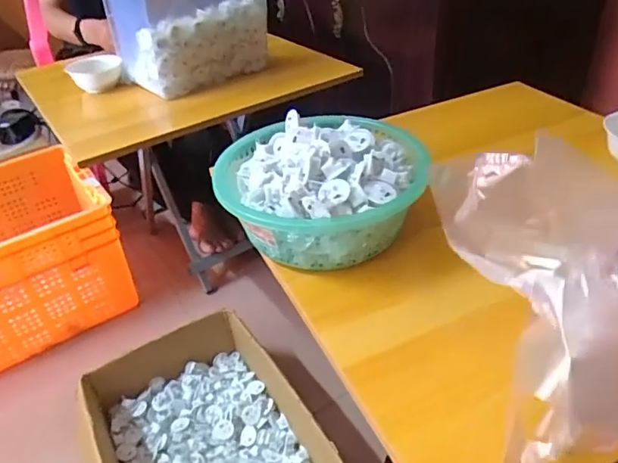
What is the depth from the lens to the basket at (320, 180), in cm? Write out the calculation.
Opposite edges: (211, 177), (429, 177)
Real span across the view ≈ 25.5 cm
Span in pixels = 429 - 211 = 218 px
Focal length ≈ 510 px
Depth = focal length · real span / span in pixels = 510 · 25.5 / 218 = 59.7 cm
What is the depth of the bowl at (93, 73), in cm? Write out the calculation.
Opposite edges: (65, 71), (122, 60)
Real span across the view ≈ 12.7 cm
Span in pixels = √((122 - 65)² + (71 - 60)²) = 58 px
Depth = focal length · real span / span in pixels = 510 · 12.7 / 58 = 111.7 cm
